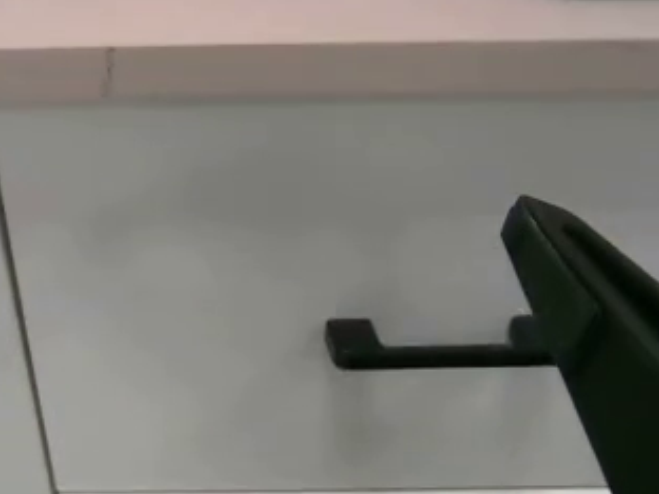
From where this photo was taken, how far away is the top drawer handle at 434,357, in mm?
It's roughly 290 millimetres from the lens.
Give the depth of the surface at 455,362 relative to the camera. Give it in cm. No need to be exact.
29 centimetres, roughly.
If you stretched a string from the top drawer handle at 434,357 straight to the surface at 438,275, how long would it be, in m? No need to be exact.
0.03 metres
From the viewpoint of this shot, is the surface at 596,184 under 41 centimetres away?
yes
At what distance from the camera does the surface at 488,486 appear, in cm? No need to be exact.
Somewhere near 35 centimetres.
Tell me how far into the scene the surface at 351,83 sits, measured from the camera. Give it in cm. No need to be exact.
It's roughly 23 centimetres from the lens.
